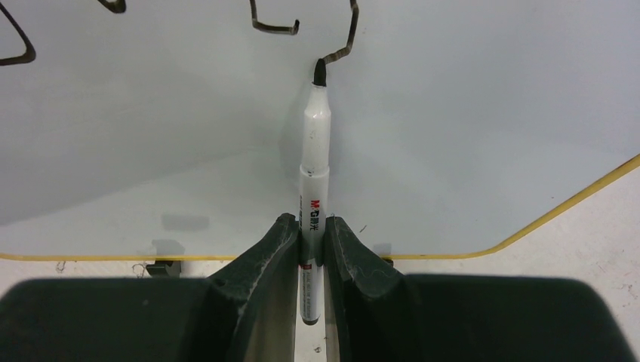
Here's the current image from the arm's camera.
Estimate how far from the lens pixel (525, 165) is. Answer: about 153mm
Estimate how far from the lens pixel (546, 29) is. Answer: about 88mm
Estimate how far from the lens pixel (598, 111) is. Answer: about 121mm
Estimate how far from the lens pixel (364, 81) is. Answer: about 98mm
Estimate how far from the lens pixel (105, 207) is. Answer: about 166mm
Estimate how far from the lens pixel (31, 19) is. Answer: about 74mm
